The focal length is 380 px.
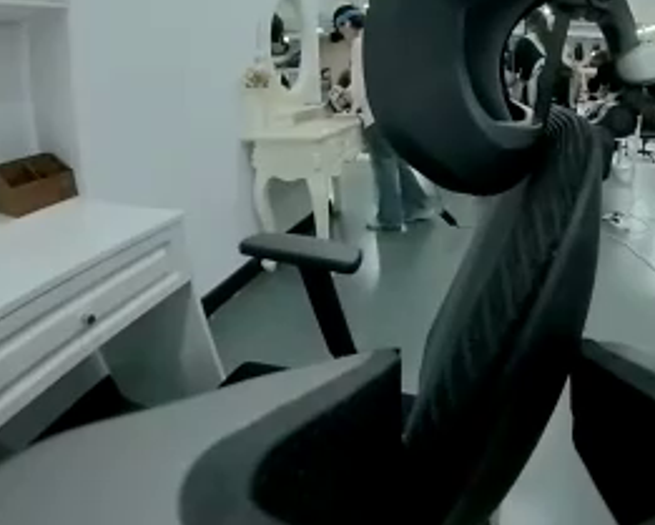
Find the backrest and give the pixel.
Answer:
(510, 257)

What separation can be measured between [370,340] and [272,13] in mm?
1830

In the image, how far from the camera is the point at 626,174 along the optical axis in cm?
312.1

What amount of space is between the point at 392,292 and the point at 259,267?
2.701ft

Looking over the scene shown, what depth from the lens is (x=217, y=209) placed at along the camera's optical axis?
76.51 inches

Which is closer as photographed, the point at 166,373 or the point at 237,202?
the point at 166,373

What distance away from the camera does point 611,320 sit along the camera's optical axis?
146.1 centimetres

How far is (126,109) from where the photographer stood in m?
1.301

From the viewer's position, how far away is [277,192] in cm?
231.8

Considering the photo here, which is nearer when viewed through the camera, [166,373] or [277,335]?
[166,373]

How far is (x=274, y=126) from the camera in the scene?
2.106m

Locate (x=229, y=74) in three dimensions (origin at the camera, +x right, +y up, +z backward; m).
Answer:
(-0.531, 0.882, -1.797)

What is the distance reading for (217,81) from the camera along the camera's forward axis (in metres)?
1.732

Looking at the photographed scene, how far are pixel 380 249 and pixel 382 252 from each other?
4.8 cm

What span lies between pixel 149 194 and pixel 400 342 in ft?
3.781

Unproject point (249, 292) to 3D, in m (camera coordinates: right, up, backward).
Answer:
(-0.415, -0.164, -2.192)

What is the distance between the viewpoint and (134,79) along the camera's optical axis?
1289 mm

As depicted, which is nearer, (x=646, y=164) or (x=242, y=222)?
(x=242, y=222)
